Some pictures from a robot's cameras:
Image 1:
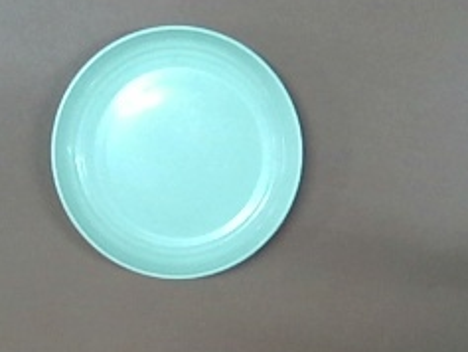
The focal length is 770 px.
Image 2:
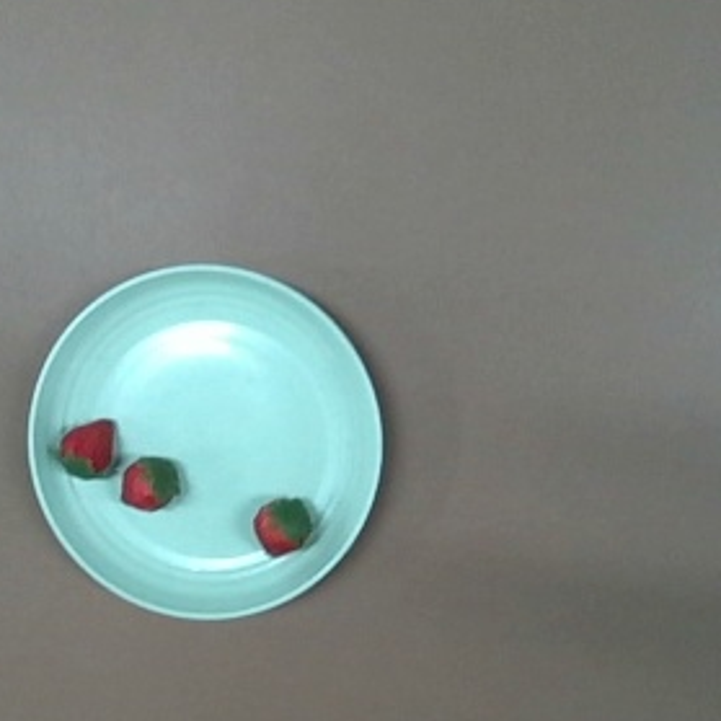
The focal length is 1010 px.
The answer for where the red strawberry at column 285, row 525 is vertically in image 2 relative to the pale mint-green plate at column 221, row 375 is down.
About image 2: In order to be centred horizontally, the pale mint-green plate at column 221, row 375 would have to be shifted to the right.
